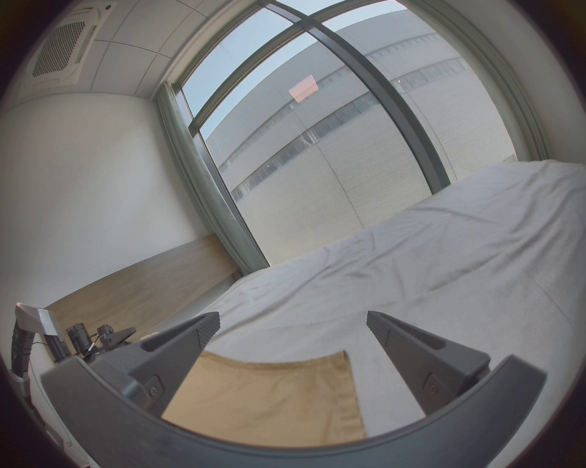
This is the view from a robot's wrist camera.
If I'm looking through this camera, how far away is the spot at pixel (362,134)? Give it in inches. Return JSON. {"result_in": 34.2}
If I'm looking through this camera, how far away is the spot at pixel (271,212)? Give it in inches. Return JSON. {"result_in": 49.3}
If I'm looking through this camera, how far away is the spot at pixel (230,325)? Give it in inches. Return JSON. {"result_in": 20.2}
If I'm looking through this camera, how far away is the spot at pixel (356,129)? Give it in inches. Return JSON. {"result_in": 34.4}
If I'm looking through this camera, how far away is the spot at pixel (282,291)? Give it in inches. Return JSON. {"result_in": 24.1}
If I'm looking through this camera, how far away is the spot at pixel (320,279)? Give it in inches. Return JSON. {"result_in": 20.7}
